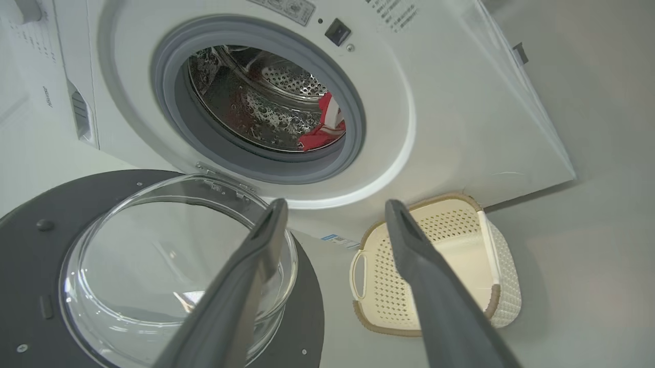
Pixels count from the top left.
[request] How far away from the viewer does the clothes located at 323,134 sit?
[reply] Approximately 19.2 inches.
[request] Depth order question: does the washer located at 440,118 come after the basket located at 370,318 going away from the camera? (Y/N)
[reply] N.
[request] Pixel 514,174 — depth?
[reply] Approximately 14.9 inches.
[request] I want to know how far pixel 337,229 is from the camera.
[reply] Approximately 25.1 inches.
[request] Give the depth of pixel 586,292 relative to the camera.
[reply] Approximately 13.0 inches.
